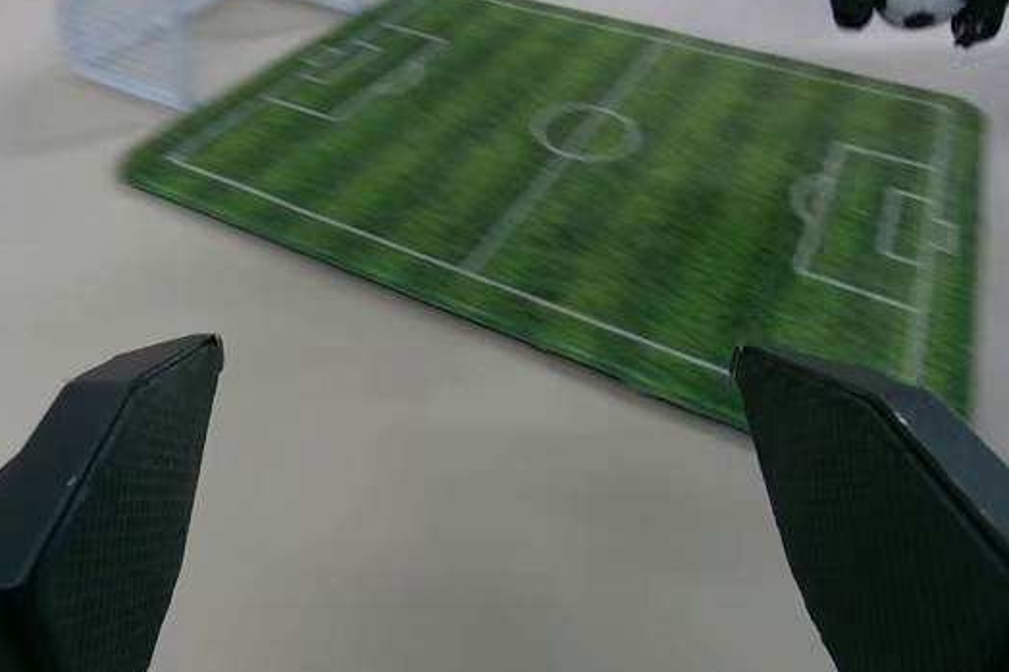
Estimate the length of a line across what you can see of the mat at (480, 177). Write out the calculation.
Physical size: about 23.4 cm
Opposite edges: (194, 112), (976, 292)
Apparent size = sqrt((976 - 194)^2 + (292 - 112)^2) = 802 px
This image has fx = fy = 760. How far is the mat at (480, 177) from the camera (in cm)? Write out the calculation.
Distance = focal length * physical size / apparent size = 760 * 23.4 / 802 = 22.2 cm
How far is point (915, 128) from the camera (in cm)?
25.4
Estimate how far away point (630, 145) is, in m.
0.241
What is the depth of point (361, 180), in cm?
22.5
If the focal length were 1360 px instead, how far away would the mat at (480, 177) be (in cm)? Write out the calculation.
Distance = focal length * physical size / apparent size = 1360 * 23.4 / 802 = 39.7 cm
